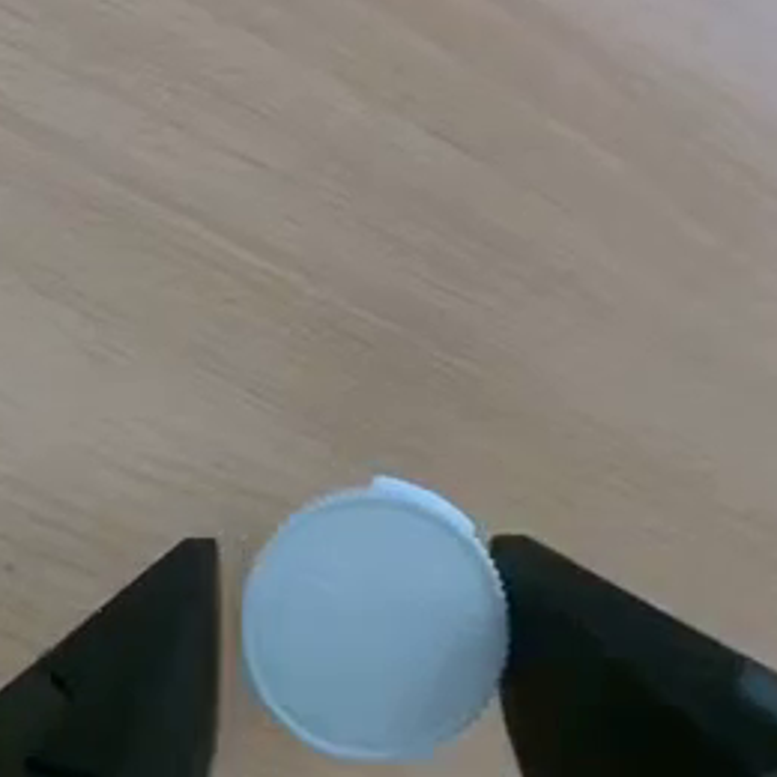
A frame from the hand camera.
[request] How wide is the white-capped round medicine bottle at <369, 626>, for grasping purposes in inches?
[reply] 1 inch
[request] If I'm looking through this camera, how far away is the white-capped round medicine bottle at <369, 626> in inches?
[reply] 4 inches
